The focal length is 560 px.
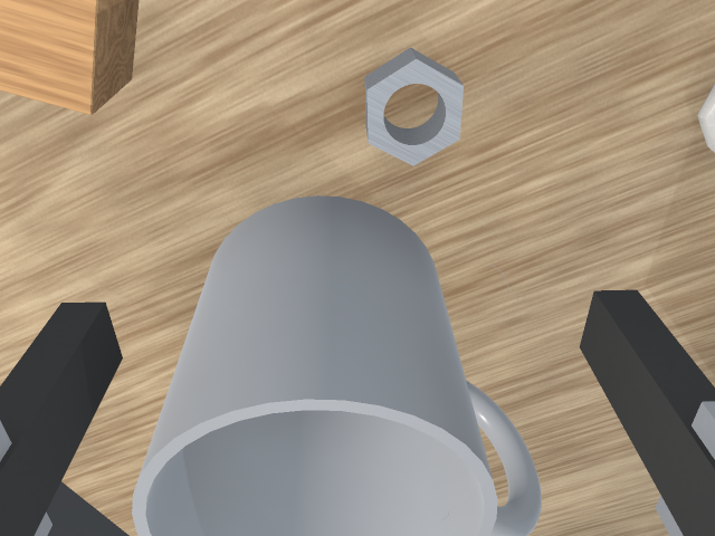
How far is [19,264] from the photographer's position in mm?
189

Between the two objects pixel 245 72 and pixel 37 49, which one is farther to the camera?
pixel 245 72

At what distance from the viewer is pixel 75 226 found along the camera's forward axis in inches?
7.17

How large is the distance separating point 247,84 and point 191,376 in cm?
8.4

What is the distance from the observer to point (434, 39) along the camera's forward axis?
154 mm

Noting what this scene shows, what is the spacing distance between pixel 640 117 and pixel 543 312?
0.076m

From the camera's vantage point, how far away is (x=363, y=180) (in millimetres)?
176

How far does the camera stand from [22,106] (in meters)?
0.160

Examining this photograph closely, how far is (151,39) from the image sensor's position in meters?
0.151

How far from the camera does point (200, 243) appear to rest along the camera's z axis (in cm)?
18.7

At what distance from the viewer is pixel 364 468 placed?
0.185 metres

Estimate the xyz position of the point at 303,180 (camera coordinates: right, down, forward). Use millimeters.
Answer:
(-17, -28, 176)

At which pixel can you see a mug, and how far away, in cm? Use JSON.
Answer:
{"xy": [327, 345], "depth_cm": 11.9}

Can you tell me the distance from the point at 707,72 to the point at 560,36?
4.6 cm

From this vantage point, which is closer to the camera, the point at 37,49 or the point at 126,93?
the point at 37,49

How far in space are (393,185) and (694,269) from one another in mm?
115

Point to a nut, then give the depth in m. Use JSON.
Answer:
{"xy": [426, 133], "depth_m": 0.160}

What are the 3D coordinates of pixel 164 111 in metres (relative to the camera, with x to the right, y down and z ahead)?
(-0.056, -0.046, 0.162)
